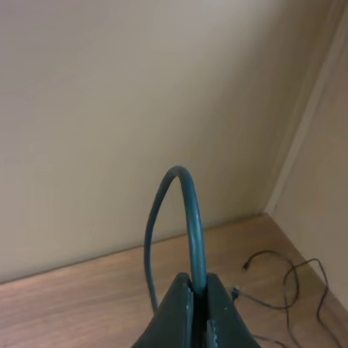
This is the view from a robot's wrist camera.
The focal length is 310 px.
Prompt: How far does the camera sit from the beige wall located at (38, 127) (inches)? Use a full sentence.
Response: From the lens, the beige wall located at (38, 127) is about 20.2 in away.

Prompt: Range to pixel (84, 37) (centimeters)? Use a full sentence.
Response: In this image, the depth of pixel (84, 37) is roughly 45.1 cm.

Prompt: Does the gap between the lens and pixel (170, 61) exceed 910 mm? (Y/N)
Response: N

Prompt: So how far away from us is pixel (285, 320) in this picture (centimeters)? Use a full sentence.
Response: The distance between the lens and pixel (285, 320) is 67.0 cm.

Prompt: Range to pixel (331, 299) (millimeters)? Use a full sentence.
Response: The estimated depth of pixel (331, 299) from the camera is 715 mm.

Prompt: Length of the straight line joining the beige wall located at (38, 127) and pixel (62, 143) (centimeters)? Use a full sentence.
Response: The vector from the beige wall located at (38, 127) to pixel (62, 143) has a length of 4.9 cm.

